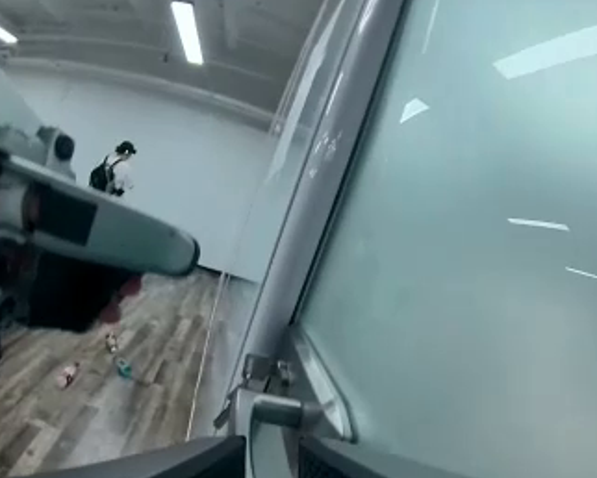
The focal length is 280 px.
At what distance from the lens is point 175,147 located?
4009 mm

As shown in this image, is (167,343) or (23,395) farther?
(167,343)

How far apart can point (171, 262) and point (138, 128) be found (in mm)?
4771

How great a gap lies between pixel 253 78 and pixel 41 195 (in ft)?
14.586

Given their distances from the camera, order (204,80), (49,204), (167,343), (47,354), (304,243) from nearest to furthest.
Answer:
(49,204) → (304,243) → (47,354) → (167,343) → (204,80)

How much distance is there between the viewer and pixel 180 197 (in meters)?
4.048

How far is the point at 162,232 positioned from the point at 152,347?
2.091 meters

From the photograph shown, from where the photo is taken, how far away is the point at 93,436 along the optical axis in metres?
0.880

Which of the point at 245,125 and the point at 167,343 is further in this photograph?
the point at 245,125

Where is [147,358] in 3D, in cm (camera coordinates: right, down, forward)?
(-105.3, 79.9, 164.3)

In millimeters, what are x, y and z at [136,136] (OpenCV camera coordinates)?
(-2425, -1670, 3900)

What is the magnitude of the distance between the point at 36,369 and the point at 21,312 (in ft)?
5.787

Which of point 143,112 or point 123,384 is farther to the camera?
point 143,112

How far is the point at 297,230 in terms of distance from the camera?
0.295 meters

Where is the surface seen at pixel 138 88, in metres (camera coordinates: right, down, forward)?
(-2.399, -2.454, 3.850)

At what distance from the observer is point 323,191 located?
0.298 metres

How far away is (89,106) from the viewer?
3.729m

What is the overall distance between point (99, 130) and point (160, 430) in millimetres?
4531

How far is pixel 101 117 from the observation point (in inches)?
148.72

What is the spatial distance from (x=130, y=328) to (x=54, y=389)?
2.959 feet

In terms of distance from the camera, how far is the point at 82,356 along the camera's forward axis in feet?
4.527

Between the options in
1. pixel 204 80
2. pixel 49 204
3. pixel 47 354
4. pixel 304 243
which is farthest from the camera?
pixel 204 80

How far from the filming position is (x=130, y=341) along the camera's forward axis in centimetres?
175.8
